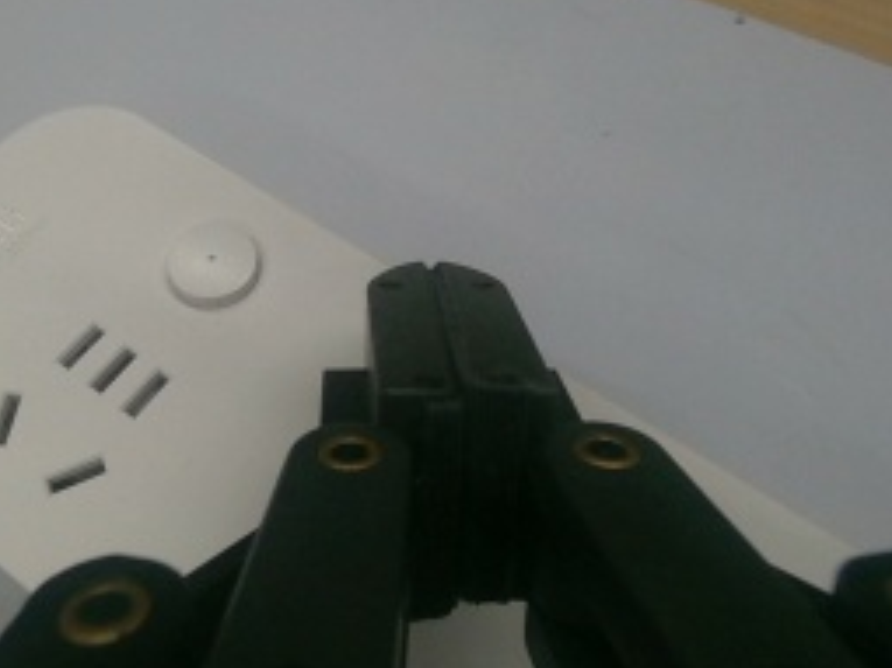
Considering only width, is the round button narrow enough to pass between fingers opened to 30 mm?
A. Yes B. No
A. Yes
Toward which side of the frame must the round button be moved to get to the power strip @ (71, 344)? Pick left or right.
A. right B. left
B. left
